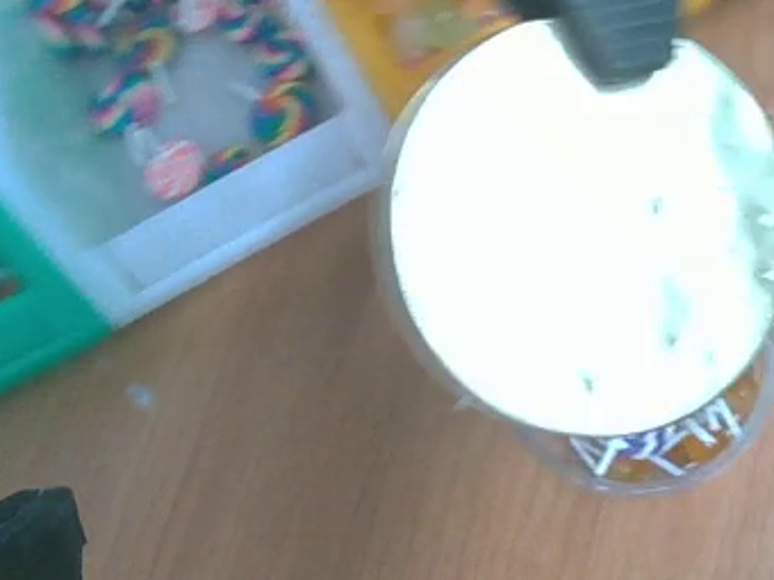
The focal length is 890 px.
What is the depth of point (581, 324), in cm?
17.1
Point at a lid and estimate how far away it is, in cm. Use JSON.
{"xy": [593, 244], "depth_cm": 17.2}
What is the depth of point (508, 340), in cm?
16.5
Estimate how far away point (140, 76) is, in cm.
36.3
